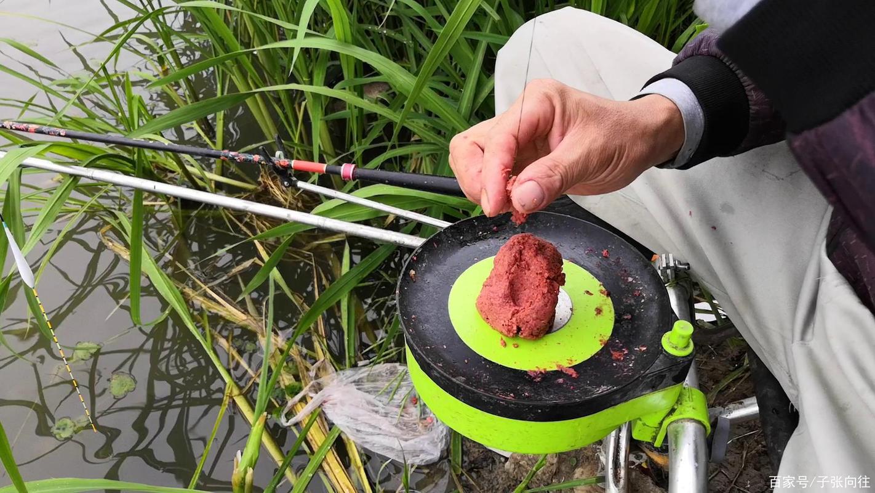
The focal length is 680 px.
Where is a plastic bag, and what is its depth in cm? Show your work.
Pixel: (377, 412)
Opposite edges: (309, 384), (447, 440)
Span in pixels = √((447 - 309)² + (440 - 384)²) = 149 px
Real span ≈ 14.1 cm
Distance = focal length × real span / span in pixels = 680 × 14.1 / 149 = 64.3 cm
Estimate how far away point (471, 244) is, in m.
0.56
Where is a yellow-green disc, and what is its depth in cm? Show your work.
Pixel: (547, 346)
Opposite edges: (450, 318), (613, 326)
Span in pixels = √((613 - 450)² + (326 - 318)²) = 163 px
Real span ≈ 11.7 cm
Distance = focal length × real span / span in pixels = 680 × 11.7 / 163 = 48.8 cm
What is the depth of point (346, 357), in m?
0.71
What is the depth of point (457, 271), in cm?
53.5
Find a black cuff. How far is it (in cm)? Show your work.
Pixel: (713, 104)
Opposite edges: (699, 55), (728, 153)
Span in pixels = √((728 - 699)² + (153 - 55)²) = 102 px
Real span ≈ 7.3 cm
Distance = focal length × real span / span in pixels = 680 × 7.3 / 102 = 48.7 cm
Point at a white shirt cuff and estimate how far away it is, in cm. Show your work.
Pixel: (686, 114)
Opposite edges: (670, 79), (692, 155)
Span in pixels = √((692 - 670)² + (155 - 79)²) = 79 px
Real span ≈ 5.7 cm
Distance = focal length × real span / span in pixels = 680 × 5.7 / 79 = 49.1 cm
